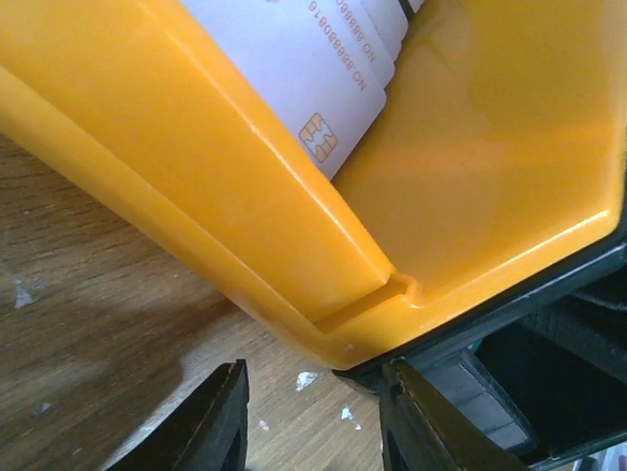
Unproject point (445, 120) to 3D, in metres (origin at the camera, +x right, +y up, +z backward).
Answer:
(0.033, 0.029, -0.106)

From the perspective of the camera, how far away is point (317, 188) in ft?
0.22

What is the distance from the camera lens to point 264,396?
118mm

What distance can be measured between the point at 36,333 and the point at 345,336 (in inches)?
2.34

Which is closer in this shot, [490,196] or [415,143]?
[490,196]

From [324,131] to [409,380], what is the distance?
0.07 m

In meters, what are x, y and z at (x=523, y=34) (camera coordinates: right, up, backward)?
(0.055, 0.052, -0.109)

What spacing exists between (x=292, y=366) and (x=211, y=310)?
0.03 metres

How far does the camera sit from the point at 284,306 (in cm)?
7.9

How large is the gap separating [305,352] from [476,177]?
0.05m

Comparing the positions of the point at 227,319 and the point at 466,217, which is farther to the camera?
the point at 227,319

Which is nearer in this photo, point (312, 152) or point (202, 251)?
point (202, 251)

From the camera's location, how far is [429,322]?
0.09 meters

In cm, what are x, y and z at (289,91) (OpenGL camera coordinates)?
(-0.6, 3.5, -10.3)

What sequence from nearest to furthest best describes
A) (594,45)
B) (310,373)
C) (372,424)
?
(594,45) → (310,373) → (372,424)

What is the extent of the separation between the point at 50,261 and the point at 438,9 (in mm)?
136

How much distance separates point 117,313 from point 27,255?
21mm

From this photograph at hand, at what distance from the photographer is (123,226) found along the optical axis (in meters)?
0.09

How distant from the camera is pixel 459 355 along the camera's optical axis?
0.11m

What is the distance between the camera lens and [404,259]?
0.292 ft

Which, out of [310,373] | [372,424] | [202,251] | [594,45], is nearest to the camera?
[202,251]

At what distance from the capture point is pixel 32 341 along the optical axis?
7.8cm

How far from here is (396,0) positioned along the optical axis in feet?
0.44
